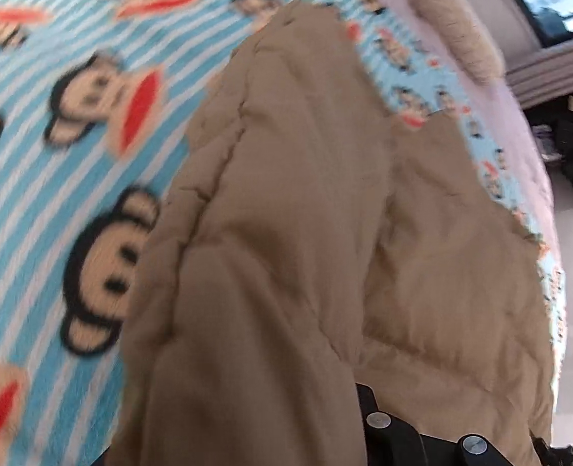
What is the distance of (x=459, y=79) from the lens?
1.835 feet

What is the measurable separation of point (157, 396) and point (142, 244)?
0.10m

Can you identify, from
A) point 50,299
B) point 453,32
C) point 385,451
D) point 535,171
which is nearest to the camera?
point 385,451

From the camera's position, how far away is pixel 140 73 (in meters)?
0.17

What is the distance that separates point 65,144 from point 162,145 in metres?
0.06

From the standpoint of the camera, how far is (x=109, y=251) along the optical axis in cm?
13.0

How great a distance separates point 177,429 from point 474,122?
0.65 m

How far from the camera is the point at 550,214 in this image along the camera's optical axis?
2.818 feet

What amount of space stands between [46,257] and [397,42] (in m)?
0.50

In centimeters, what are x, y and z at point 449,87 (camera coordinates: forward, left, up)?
(45.5, -27.8, 26.9)

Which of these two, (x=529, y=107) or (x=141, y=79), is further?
(x=529, y=107)

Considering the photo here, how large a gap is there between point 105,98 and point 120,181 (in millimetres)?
57

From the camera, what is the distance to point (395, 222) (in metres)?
0.16

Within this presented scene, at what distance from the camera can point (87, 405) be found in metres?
0.10

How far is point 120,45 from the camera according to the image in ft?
0.53

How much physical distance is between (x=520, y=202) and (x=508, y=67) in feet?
4.69

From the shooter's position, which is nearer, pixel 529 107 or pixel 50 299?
pixel 50 299

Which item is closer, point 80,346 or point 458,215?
point 80,346

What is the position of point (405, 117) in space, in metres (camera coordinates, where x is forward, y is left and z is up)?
(0.345, -0.142, 0.145)

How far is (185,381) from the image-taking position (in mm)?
61

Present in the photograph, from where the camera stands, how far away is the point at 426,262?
156 mm

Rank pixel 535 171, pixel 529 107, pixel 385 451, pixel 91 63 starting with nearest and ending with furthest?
pixel 385 451, pixel 91 63, pixel 535 171, pixel 529 107

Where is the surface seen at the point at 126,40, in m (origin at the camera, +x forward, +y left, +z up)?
(0.166, 0.111, 0.138)
